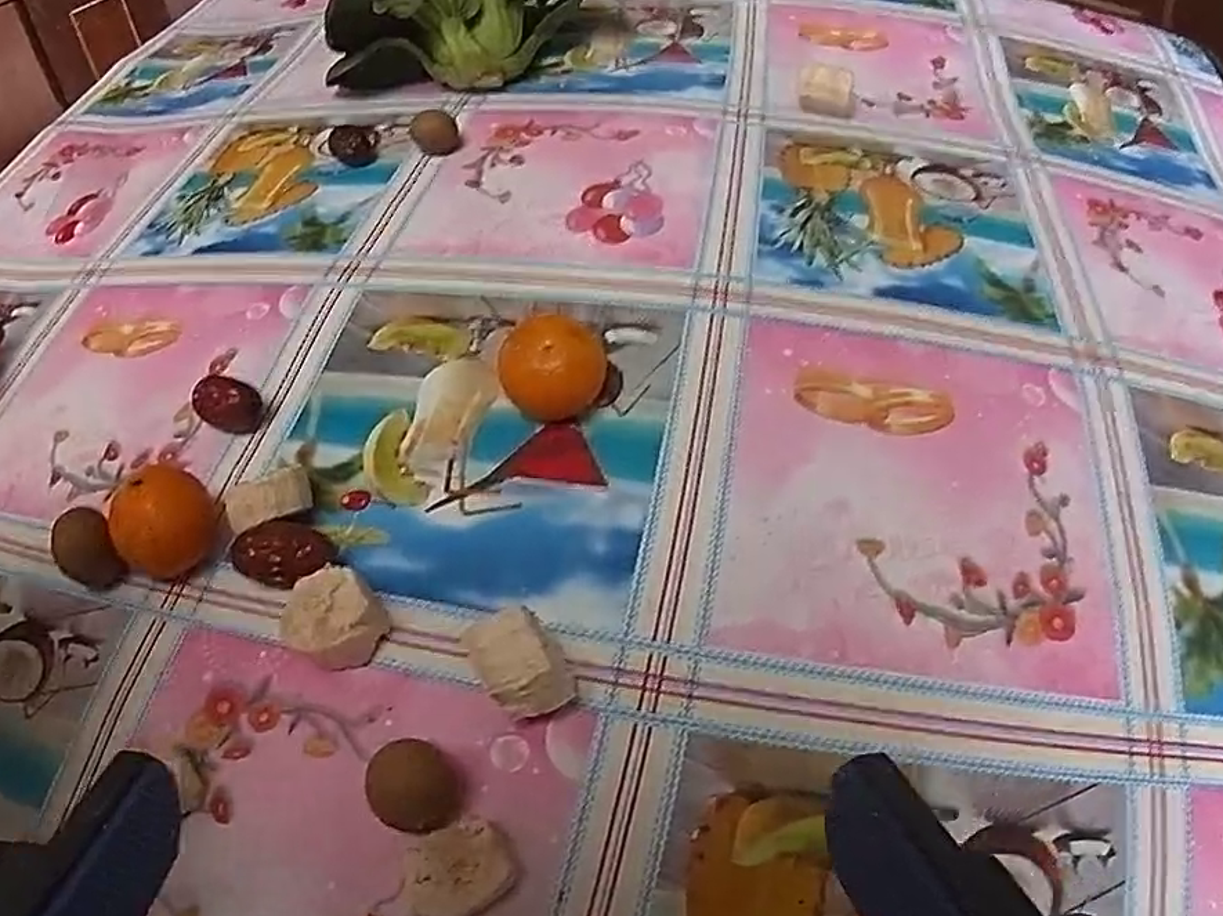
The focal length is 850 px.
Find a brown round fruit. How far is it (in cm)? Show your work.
Pixel: (412, 784)
Edges: (365, 786), (459, 786)
Size in the image = 459 - 365 = 94 px
Physical size: about 2.2 cm
Distance = focal length * physical size / size in the image = 850 * 2.2 / 94 = 19.9 cm
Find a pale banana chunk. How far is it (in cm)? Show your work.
Pixel: (336, 622)
Edges: (291, 591), (379, 642)
Size in the image = sqrt((379 - 291)^2 + (642 - 591)^2) = 102 px
Physical size: about 2.8 cm
Distance = focal length * physical size / size in the image = 850 * 2.8 / 102 = 23.3 cm
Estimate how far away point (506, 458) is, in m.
0.26
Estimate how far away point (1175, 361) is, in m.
0.25
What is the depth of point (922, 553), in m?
0.22
